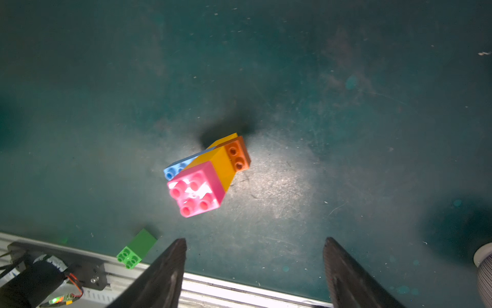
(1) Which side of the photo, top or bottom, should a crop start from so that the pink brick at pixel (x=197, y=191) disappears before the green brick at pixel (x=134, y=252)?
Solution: top
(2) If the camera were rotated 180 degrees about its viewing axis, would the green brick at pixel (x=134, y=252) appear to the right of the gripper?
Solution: yes
